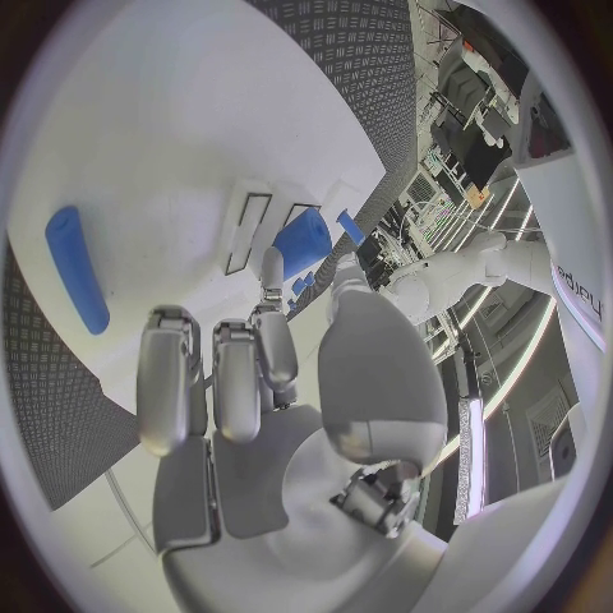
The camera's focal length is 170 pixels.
Which is at a greater distance from the camera, pixel (215, 216) or pixel (222, 279)? Answer: pixel (222, 279)
the depth at pixel (206, 225)? (in cm) Answer: 8.6
How far back from the lens is pixel (340, 215)? (in cm) Answer: 21.6
